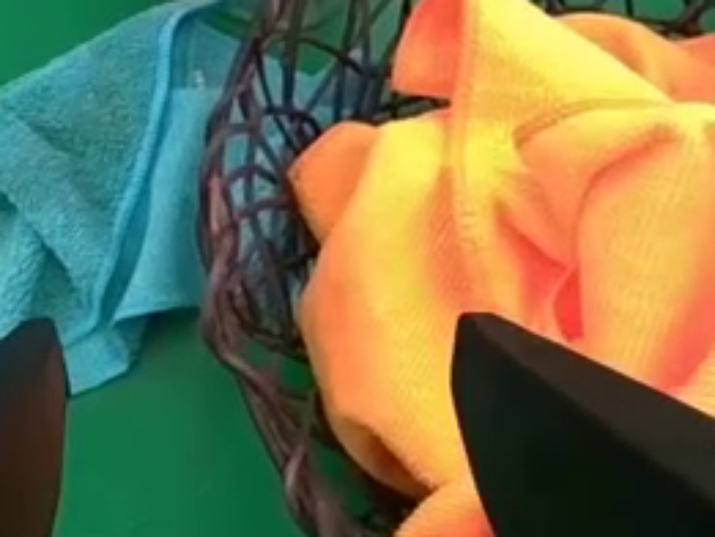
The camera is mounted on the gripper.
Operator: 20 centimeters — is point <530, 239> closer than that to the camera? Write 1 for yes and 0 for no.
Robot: 0
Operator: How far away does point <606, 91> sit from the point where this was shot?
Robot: about 27.9 centimeters
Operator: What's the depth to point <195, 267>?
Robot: about 33.2 centimeters
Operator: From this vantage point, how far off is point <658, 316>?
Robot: about 23.0 centimeters
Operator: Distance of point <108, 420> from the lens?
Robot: about 33.0 centimeters
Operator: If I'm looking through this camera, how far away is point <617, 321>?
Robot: about 23.4 centimeters
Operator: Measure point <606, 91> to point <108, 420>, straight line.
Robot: about 20.5 centimeters
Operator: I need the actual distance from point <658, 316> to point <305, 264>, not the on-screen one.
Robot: about 12.4 centimeters
